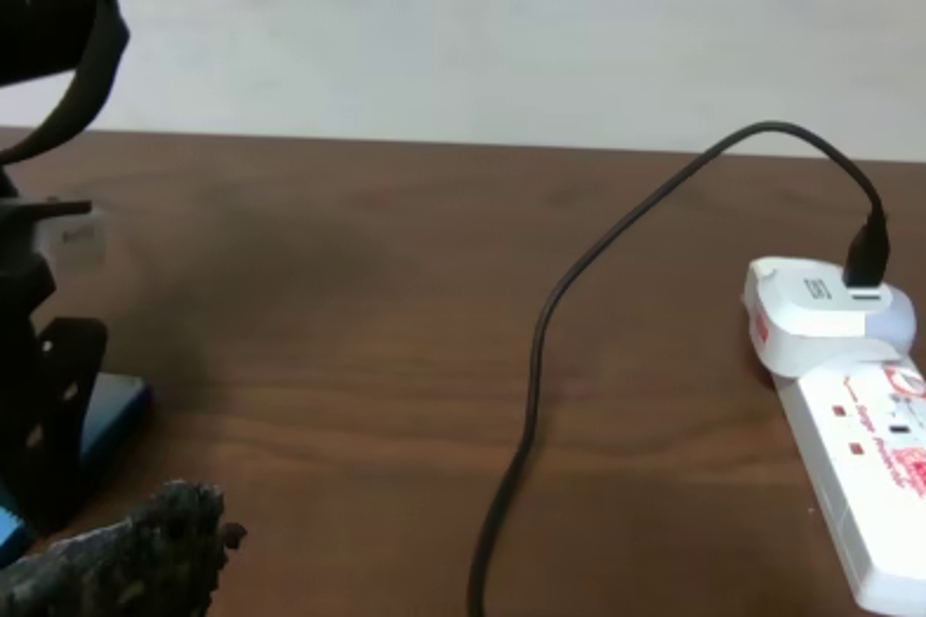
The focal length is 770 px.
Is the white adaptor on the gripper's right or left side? It's right for the white adaptor.
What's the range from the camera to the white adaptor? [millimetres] I'd estimate 291 mm.
